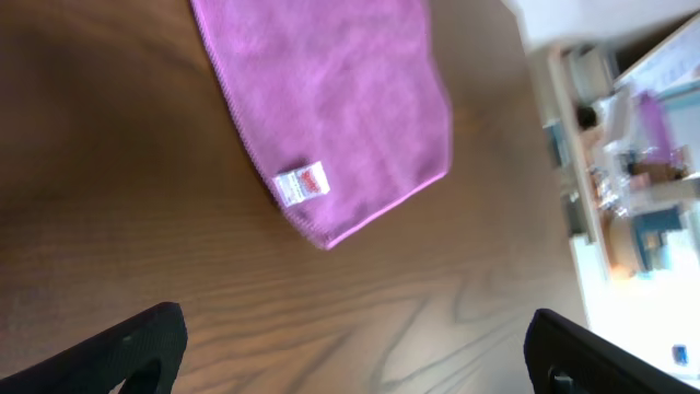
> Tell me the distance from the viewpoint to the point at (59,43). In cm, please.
roughly 16.2 centimetres
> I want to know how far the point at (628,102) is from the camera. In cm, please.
roughly 107.5 centimetres
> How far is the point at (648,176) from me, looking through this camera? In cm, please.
roughly 141.2 centimetres
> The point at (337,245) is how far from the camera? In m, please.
roughly 0.268 metres
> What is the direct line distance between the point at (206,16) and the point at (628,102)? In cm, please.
roughly 127.9 centimetres
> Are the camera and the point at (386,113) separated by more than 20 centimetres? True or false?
true
